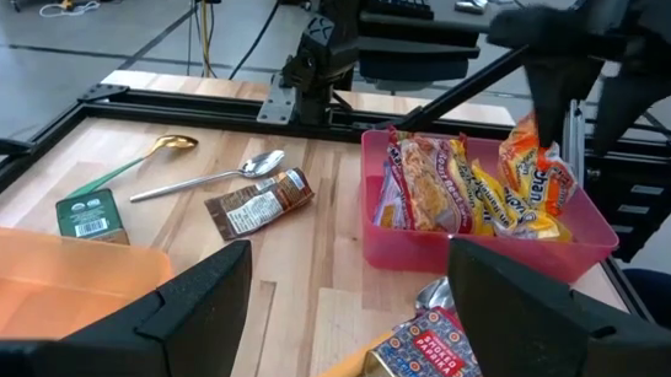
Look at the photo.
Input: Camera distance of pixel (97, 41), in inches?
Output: Looks like 127.7 in.
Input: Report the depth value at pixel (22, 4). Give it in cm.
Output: It's roughly 377.5 cm from the lens.
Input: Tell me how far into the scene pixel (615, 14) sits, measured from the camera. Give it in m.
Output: Its depth is about 0.293 m.
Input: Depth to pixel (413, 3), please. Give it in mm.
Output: Its depth is about 990 mm.
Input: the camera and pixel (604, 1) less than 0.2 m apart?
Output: no
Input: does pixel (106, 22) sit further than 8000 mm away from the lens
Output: no
